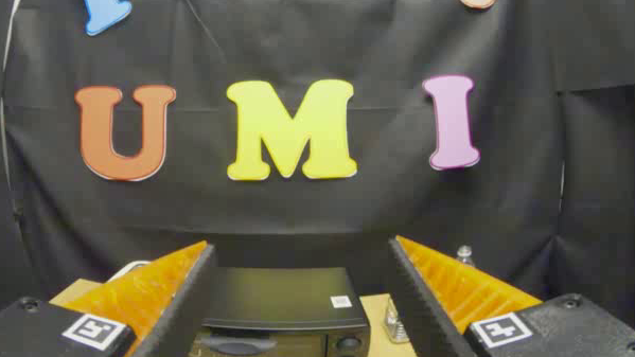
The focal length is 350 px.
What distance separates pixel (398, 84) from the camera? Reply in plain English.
The camera sees pixel (398, 84) at a depth of 990 mm.
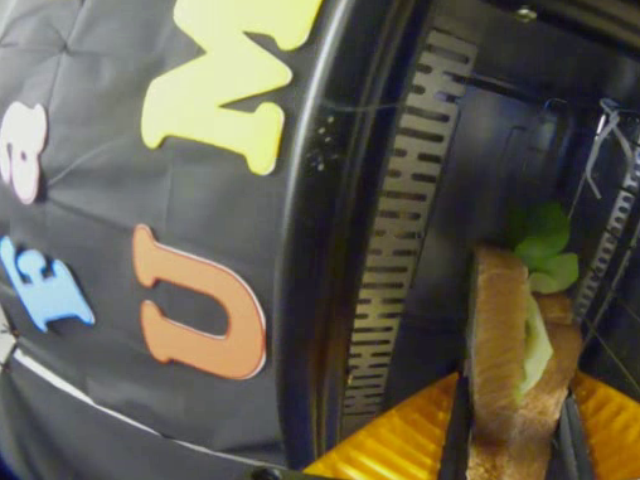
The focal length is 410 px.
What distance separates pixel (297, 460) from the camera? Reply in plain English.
The camera sees pixel (297, 460) at a depth of 137 mm.
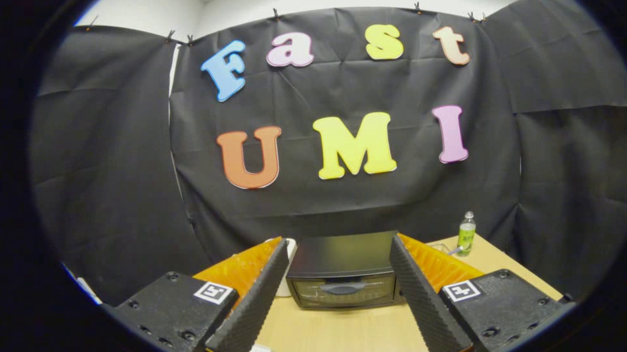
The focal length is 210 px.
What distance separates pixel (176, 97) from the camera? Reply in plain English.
The camera sees pixel (176, 97) at a depth of 934 mm.
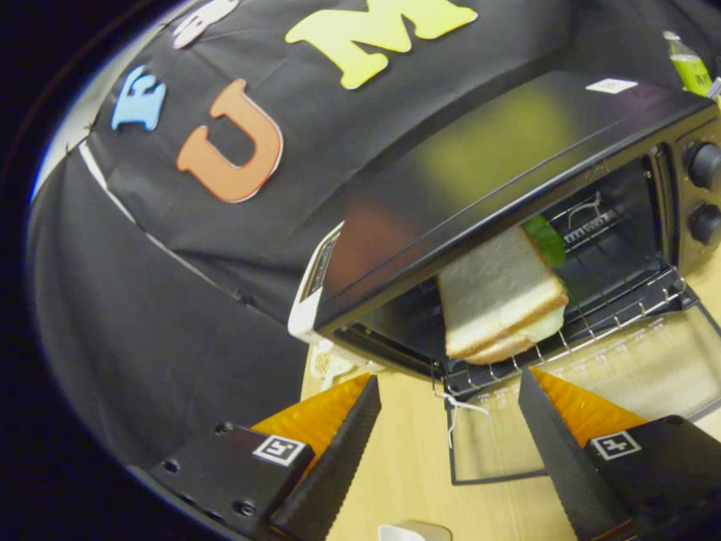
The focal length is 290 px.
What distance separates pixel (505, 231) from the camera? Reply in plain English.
The camera sees pixel (505, 231) at a depth of 134 mm.
